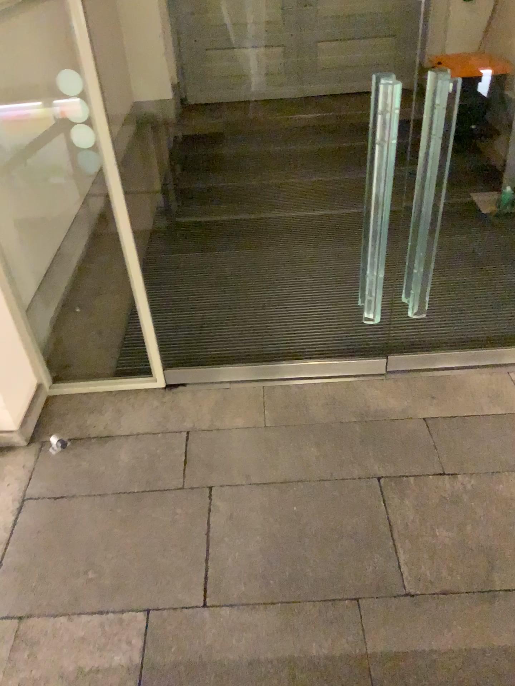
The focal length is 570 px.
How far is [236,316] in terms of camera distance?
3699 millimetres

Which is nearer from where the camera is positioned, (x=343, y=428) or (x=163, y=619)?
(x=163, y=619)

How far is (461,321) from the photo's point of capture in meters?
3.46

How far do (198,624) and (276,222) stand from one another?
335cm

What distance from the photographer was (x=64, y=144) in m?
4.09

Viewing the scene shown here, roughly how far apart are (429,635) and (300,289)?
7.75 ft

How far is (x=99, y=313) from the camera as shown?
3.80 meters

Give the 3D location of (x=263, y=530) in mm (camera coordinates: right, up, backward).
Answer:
(28, -830, -2408)

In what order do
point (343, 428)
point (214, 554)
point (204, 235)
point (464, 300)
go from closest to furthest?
1. point (214, 554)
2. point (343, 428)
3. point (464, 300)
4. point (204, 235)

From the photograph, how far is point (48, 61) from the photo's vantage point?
12.9ft

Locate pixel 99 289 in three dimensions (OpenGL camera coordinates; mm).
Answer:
(-1120, 330, -4035)

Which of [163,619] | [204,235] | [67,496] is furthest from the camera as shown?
[204,235]

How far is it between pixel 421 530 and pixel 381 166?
5.25 feet

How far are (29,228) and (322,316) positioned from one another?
6.10ft

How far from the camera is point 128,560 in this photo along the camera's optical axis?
7.64ft

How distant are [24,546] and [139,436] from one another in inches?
28.7

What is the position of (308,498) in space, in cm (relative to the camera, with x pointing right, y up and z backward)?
(23, -73, -253)

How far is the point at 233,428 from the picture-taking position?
289cm

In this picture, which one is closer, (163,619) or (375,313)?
(163,619)

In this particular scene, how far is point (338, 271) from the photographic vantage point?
13.4 ft

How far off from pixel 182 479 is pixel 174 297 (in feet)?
5.34

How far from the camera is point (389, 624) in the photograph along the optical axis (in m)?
2.06

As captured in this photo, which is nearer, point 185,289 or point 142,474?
point 142,474
